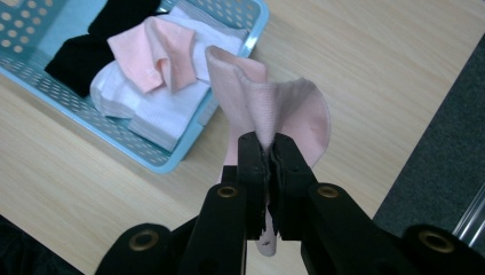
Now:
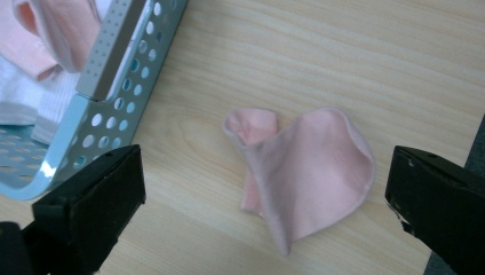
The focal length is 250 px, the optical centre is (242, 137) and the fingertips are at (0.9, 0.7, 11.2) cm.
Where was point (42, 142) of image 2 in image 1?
[136, 133]
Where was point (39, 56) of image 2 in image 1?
[149, 79]
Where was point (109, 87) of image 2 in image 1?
[210, 119]
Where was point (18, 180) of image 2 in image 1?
[151, 161]
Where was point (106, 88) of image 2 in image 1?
[209, 120]
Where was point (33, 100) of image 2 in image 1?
[131, 103]
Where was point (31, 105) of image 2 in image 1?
[129, 106]
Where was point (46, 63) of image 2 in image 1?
[153, 85]
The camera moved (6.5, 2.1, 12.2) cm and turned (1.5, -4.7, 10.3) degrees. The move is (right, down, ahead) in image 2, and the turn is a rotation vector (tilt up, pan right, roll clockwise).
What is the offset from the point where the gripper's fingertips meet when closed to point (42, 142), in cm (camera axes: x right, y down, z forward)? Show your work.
In image 1: (136, 133)
Lens distortion: small
Corrected for the turn = (136, 133) rotated by (-1.5, 4.7, -10.3) degrees = (161, 156)
Parallax in x = 161 - 42 = 119 px
Pixels from centre = 161 - 242 = -81 px
Depth = (focal length * move right - pixels from centre * move ahead) / parallax = (250 * 6.5 - (-81) * 12.2) / 119 = (1625 - (-988.2)) / 119 = 2613.2 / 119 = 22.0 cm
Right of the camera ~ -17.8 cm
Down from the camera ~ 0.5 cm
From the fingertips = (right, down, depth) - fingertips = (-17.8, 0.5, 22.0) - (0.9, 0.7, 11.2) = (-18.7, -0.2, 10.8) cm
Would the fingertips close on that exact spot? no
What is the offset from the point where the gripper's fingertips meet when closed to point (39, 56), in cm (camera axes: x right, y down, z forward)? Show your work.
In image 1: (149, 79)
Lens distortion: small
Corrected for the turn = (149, 79) rotated by (-1.5, 4.7, -10.3) degrees = (164, 102)
Parallax in x = 164 - 39 = 125 px
Pixels from centre = 164 - 242 = -78 px
Depth = (focal length * move right - pixels from centre * move ahead) / parallax = (250 * 6.5 - (-78) * 12.2) / 125 = (1625 - (-951.6)) / 125 = 2576.6 / 125 = 20.6 cm
Right of the camera ~ -16.9 cm
Down from the camera ~ -6.7 cm
From the fingertips = (right, down, depth) - fingertips = (-16.9, -6.7, 20.6) - (0.9, 0.7, 11.2) = (-17.8, -7.4, 9.4) cm
Would the fingertips close on that exact spot? no
